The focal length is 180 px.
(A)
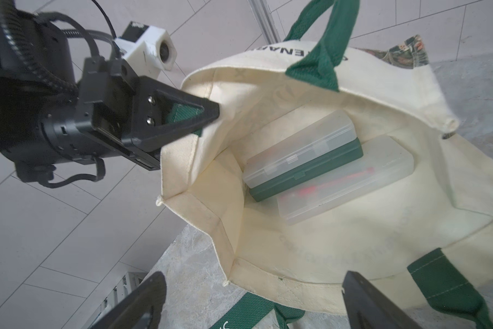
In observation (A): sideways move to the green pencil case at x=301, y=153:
2.7 inches to the right
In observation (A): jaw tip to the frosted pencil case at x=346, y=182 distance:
9.2 inches
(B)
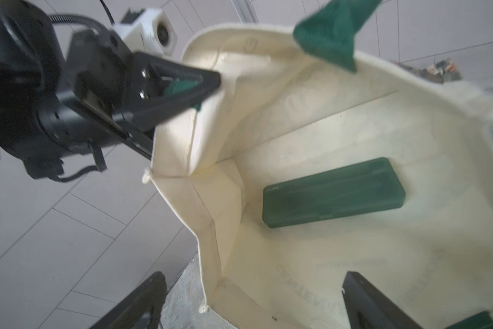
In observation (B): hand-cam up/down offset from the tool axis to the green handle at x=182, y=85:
3.1 inches up
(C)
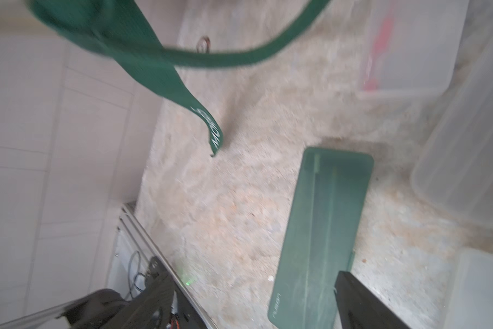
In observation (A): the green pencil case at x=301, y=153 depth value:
11.6 inches
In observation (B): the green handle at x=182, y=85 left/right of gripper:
left
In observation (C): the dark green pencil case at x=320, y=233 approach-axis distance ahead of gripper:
3.5 inches
